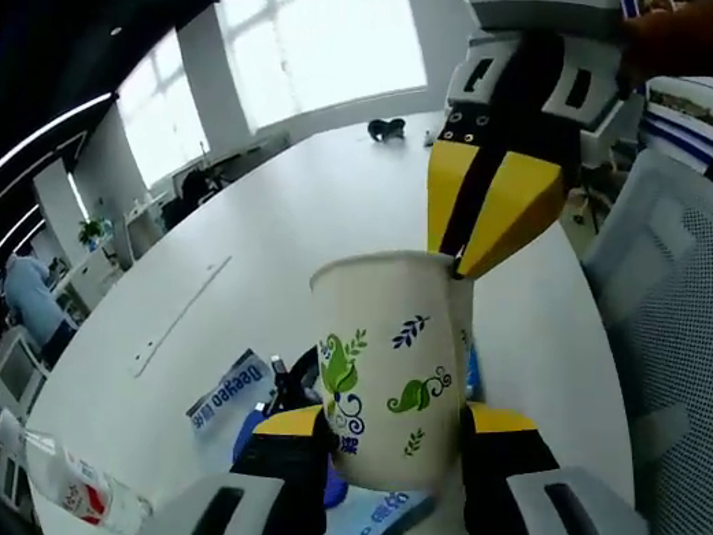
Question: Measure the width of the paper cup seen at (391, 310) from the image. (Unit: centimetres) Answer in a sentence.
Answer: Width-wise, the paper cup seen at (391, 310) comes in at 5.2 cm.

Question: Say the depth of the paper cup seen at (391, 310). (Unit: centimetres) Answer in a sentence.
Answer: Looking through the camera, the paper cup seen at (391, 310) is about 9.1 cm away.

